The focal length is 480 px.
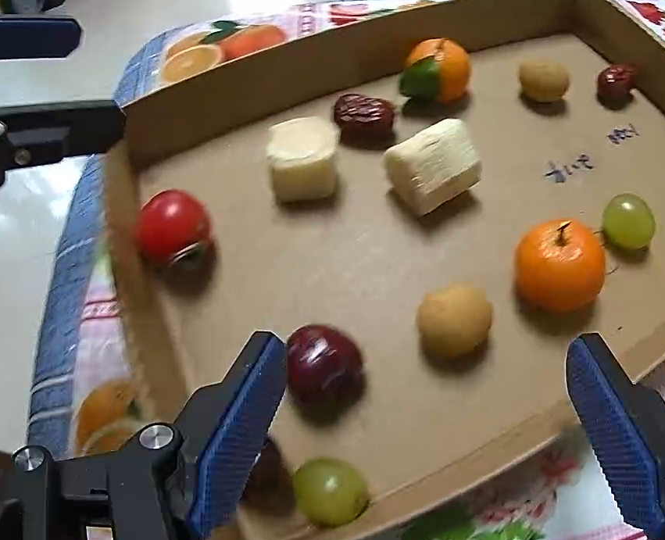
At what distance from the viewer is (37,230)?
4.393 feet

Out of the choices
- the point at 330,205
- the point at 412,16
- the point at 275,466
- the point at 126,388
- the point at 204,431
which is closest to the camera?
the point at 204,431

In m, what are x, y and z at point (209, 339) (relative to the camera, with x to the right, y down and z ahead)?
(-0.050, 0.028, 0.190)

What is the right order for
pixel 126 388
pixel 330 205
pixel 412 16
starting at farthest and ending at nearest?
pixel 412 16, pixel 330 205, pixel 126 388

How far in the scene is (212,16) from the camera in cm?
188.4

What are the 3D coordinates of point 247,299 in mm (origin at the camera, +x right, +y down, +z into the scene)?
(-35, 12, 196)

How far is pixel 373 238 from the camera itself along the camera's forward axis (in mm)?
203

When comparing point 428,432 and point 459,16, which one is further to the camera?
point 459,16

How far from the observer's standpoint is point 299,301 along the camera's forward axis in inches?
7.58

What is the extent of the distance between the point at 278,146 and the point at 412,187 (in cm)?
6.0

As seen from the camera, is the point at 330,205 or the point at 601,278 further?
the point at 330,205

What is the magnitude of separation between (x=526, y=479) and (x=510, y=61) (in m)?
0.231

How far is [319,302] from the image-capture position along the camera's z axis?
0.191m

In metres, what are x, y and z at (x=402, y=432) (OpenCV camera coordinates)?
(0.023, 0.058, 0.163)

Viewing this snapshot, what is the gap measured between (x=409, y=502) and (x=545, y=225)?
109 mm

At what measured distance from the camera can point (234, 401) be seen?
95mm

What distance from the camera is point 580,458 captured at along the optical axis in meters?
0.152

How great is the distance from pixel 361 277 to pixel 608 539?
0.142 meters

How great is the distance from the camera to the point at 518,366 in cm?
16.9

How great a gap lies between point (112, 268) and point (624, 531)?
211 mm

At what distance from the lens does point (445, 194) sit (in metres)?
0.192

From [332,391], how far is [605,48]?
26.3 centimetres

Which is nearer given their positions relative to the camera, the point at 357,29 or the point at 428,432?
the point at 428,432
